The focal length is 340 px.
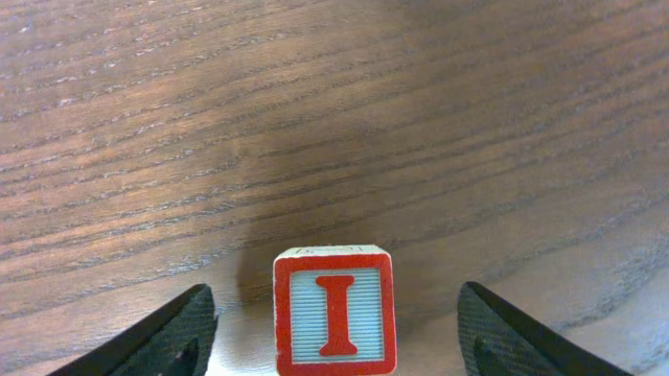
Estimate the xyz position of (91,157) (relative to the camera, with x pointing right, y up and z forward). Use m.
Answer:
(-0.084, 0.010, 0.117)

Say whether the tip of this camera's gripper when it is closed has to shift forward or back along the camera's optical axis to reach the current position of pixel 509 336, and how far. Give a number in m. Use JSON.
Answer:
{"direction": "back", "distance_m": 0.029}

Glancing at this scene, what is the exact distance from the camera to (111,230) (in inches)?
4.52

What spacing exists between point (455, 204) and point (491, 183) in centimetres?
1.5

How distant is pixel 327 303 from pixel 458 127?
77 mm

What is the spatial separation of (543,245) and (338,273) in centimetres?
7.8

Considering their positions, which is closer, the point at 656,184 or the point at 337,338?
the point at 337,338

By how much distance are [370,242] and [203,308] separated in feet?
0.18

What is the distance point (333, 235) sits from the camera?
11.5 cm

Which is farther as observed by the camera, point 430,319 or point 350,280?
point 430,319

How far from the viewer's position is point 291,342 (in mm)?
80

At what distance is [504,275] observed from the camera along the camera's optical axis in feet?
0.37

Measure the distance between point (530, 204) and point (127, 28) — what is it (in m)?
0.16

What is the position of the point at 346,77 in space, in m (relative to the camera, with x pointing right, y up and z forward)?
(0.005, 0.039, 0.121)

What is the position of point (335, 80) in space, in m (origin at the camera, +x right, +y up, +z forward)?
(0.001, 0.038, 0.121)

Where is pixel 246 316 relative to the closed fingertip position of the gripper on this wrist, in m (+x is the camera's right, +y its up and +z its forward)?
(-0.028, -0.008, 0.017)

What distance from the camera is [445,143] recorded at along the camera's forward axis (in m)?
0.12

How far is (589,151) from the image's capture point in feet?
0.39

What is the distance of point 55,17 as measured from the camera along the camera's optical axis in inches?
4.85

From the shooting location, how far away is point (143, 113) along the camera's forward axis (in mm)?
120

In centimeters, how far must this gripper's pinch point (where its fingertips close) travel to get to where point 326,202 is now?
3.6

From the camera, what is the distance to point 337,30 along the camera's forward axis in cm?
12.3

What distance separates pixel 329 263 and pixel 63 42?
0.13 metres

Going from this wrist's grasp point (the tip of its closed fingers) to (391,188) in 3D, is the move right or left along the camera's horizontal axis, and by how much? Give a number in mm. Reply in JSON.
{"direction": "right", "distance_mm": 21}

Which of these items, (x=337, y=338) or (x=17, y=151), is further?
(x=17, y=151)
